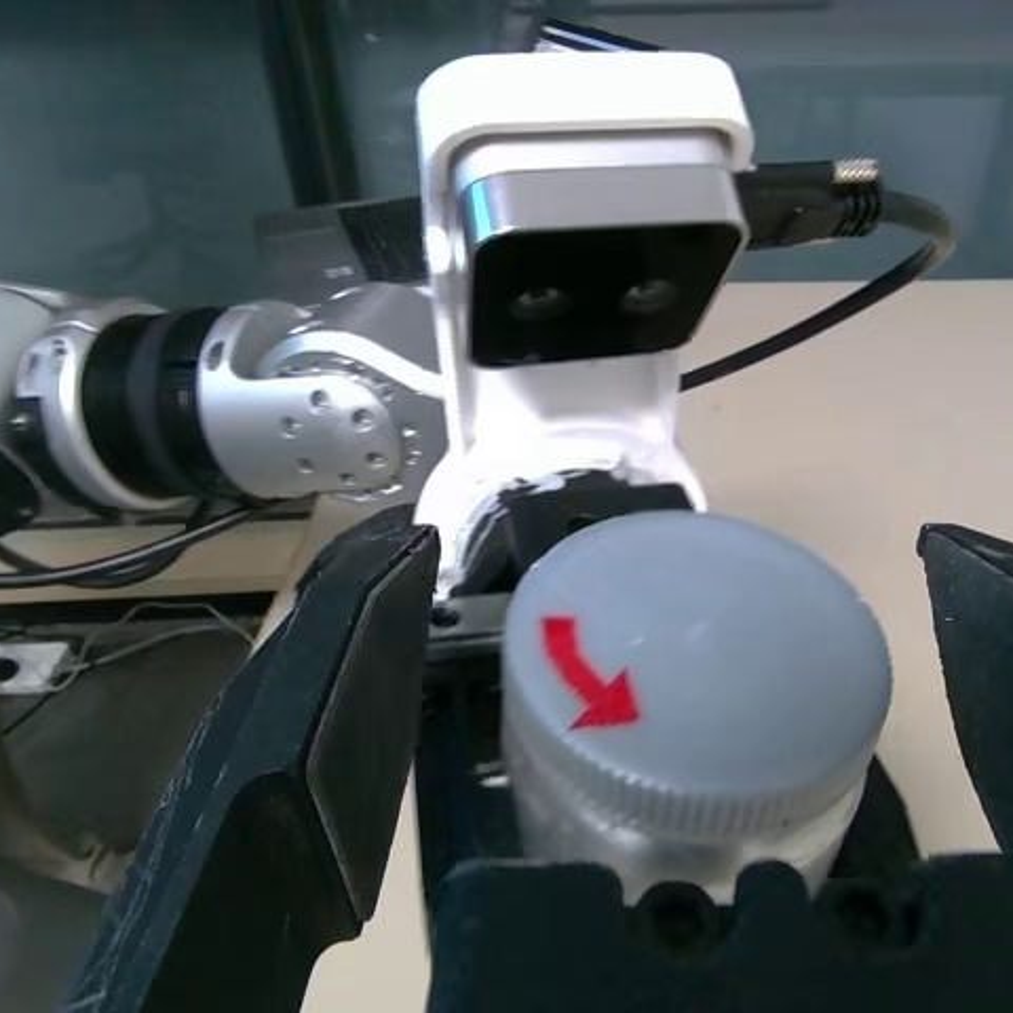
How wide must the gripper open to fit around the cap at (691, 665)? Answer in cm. 5.0 centimetres
